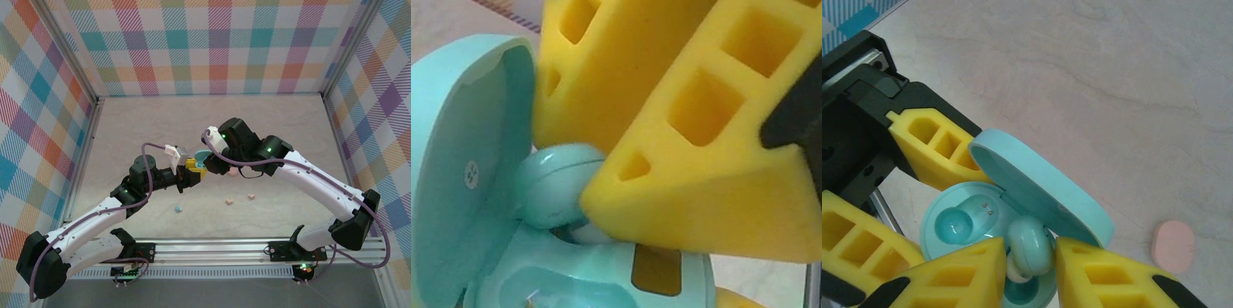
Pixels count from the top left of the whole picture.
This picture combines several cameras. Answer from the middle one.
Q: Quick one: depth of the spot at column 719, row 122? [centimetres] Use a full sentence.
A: The depth of the spot at column 719, row 122 is 8.0 cm.
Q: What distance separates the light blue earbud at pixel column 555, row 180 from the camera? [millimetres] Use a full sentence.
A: In this image, the depth of the light blue earbud at pixel column 555, row 180 is roughly 86 mm.
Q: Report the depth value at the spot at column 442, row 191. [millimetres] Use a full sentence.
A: Along the camera's viewing axis, the spot at column 442, row 191 is 71 mm out.
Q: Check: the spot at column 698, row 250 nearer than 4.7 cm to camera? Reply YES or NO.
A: NO
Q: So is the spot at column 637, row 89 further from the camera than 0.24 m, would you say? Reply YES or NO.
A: NO
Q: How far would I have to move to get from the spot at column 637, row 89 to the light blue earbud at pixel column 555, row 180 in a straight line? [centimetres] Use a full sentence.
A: The distance from the spot at column 637, row 89 to the light blue earbud at pixel column 555, row 180 is 3.0 cm.
